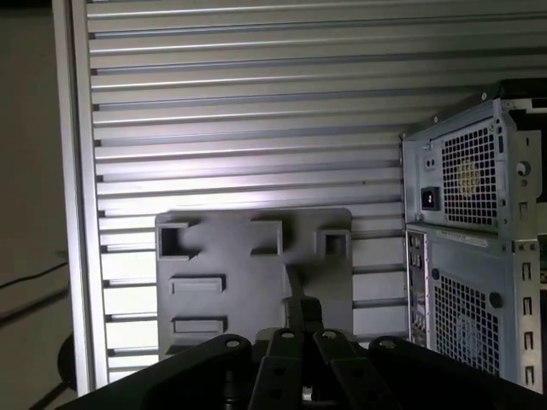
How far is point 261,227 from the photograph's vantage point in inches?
14.62

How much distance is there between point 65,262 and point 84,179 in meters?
0.994

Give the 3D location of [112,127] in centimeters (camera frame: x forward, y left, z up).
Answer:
(37.5, 18.1, 9.1)

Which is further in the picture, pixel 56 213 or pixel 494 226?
pixel 56 213

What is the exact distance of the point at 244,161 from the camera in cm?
37.7

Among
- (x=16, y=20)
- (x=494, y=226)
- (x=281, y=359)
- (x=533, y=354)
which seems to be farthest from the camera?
(x=16, y=20)

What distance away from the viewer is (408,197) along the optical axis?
14.61 inches

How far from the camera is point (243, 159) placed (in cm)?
37.7

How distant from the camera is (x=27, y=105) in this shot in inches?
46.51

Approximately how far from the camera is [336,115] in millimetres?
377

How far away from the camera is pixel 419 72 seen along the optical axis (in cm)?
37.6

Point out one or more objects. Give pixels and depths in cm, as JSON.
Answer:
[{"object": "plate", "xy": [249, 283], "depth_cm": 37.2}]

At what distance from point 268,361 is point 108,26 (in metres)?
0.417

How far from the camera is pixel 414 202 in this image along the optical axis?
1.212 ft

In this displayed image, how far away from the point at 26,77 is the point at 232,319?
1.298 meters

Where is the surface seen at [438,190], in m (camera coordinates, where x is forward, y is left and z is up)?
(0.324, -0.159, 0.017)

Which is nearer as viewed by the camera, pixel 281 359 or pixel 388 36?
pixel 281 359

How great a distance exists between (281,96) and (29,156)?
1194mm
